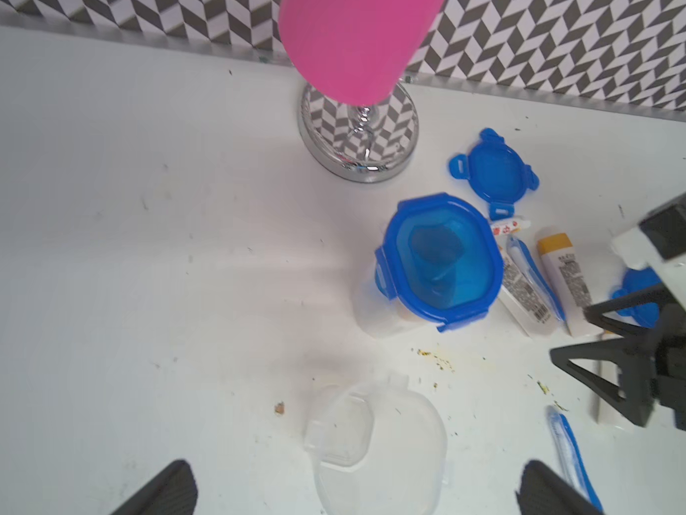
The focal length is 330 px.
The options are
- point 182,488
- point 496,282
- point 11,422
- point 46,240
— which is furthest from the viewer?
point 46,240

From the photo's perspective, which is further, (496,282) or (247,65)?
(247,65)

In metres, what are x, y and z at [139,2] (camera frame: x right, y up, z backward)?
(-0.217, 0.254, -0.376)

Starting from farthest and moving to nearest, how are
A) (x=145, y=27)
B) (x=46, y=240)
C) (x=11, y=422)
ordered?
(x=145, y=27), (x=46, y=240), (x=11, y=422)

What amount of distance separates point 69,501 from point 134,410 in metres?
0.074

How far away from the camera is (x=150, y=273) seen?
12.70 inches

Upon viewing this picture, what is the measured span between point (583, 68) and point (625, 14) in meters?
0.067

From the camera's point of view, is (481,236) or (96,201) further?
(96,201)

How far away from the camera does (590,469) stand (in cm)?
34.9

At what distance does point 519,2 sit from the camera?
0.407 m

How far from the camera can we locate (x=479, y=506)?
1.033ft

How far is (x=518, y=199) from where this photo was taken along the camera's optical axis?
435mm

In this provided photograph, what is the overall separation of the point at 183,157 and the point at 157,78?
9.9 cm

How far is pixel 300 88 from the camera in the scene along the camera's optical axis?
0.429m

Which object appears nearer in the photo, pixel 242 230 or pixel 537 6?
pixel 242 230

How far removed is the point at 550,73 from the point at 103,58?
1.863 feet

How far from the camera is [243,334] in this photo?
322 millimetres

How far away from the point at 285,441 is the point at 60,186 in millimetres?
319

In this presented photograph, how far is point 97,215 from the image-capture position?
0.330 metres

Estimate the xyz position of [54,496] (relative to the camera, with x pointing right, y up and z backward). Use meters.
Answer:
(-0.231, -0.178, -0.254)

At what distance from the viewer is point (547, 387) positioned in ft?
1.215

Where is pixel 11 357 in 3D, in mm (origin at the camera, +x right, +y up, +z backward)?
(-282, -80, -279)

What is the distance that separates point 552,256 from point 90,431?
506 mm
